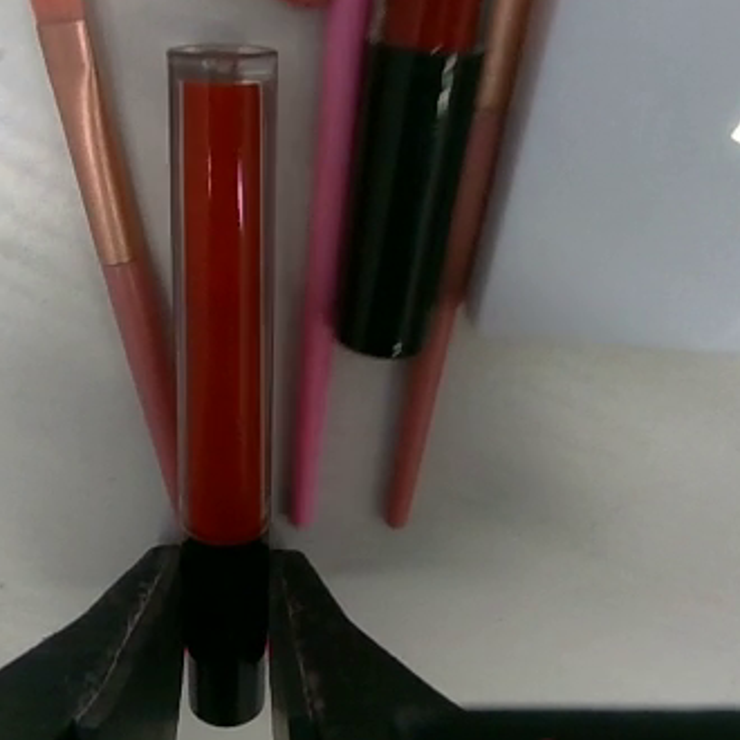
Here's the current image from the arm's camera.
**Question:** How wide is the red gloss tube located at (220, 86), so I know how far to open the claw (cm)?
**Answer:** About 1.2 centimeters across.

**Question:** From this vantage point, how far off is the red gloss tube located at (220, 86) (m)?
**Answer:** Its depth is about 0.099 meters.

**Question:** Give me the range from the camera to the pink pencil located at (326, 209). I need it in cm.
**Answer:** The depth is 11.2 centimeters.

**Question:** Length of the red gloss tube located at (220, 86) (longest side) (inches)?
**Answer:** It's 2.6 inches long.

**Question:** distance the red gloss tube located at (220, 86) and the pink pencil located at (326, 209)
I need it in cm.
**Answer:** Straight line: 2.1 centimeters.

